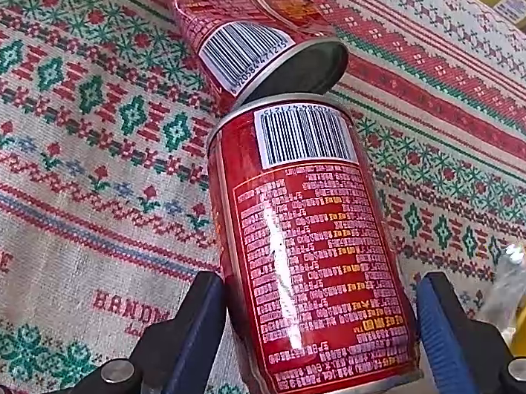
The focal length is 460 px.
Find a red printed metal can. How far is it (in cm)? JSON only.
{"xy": [323, 320], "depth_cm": 9.4}
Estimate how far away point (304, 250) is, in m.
0.101
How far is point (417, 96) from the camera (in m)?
0.228
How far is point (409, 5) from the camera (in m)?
0.257
